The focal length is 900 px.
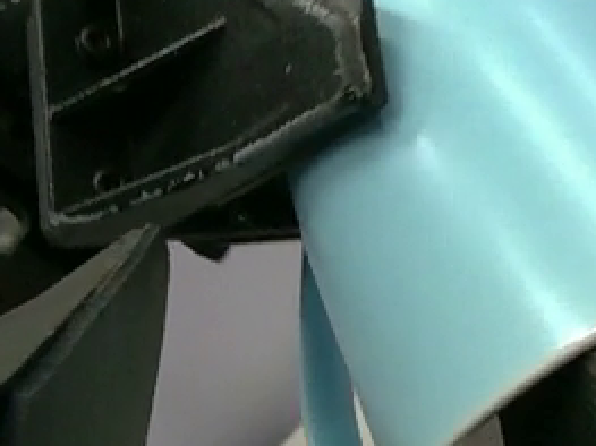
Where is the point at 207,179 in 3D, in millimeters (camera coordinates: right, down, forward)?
(-14, -7, 136)

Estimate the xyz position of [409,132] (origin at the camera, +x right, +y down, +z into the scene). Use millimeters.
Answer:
(14, -12, 112)

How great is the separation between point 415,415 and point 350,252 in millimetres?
23

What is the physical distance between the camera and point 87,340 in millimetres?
103

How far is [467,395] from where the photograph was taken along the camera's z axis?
10.3 centimetres

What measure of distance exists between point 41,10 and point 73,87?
1.6cm

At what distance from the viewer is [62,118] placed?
6.51 inches

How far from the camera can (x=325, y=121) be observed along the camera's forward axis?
0.114 metres

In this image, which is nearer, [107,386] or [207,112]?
[107,386]

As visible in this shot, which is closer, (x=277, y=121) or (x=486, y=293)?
(x=486, y=293)

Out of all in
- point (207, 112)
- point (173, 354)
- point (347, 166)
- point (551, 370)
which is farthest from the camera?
point (173, 354)

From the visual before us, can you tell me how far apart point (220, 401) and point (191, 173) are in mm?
777

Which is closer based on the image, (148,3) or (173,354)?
(148,3)

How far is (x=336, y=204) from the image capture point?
0.122m

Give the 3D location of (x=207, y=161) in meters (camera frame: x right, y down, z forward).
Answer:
(-0.014, -0.009, 0.136)

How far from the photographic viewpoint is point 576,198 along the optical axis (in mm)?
99

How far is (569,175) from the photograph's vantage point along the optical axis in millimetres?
101

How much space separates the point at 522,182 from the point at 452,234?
0.010 meters

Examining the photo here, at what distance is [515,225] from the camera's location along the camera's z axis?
102mm

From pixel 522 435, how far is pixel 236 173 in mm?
53

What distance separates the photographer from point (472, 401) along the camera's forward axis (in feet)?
0.334

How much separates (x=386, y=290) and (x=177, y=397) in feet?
2.584

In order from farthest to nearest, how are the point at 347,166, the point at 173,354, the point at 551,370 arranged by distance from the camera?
the point at 173,354
the point at 347,166
the point at 551,370
